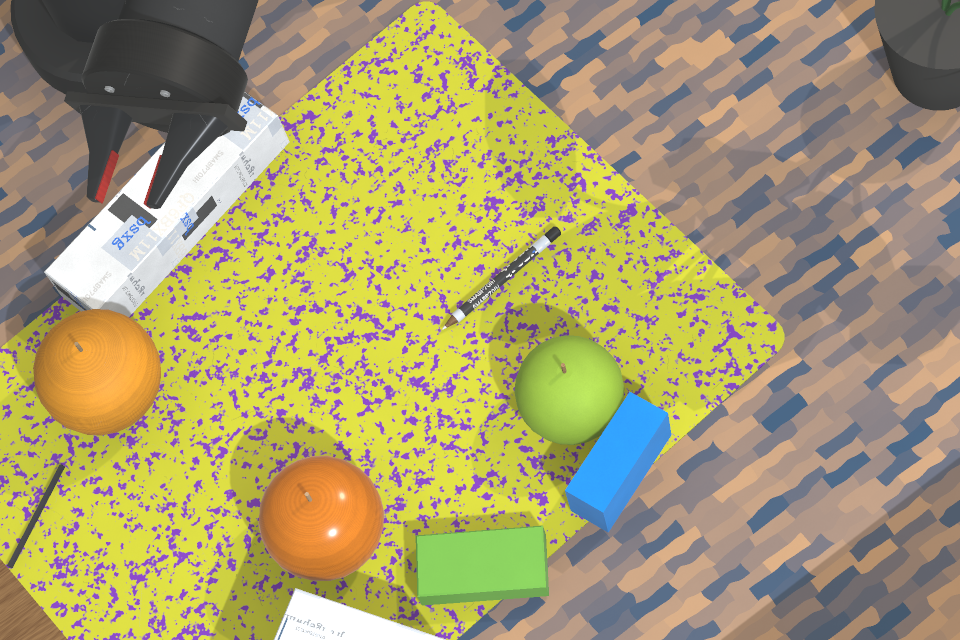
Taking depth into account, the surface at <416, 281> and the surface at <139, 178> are 0.2 m apart.
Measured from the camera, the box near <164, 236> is 1.5 m away.
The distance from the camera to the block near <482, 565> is 1.4 m.
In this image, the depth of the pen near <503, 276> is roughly 1.5 m.
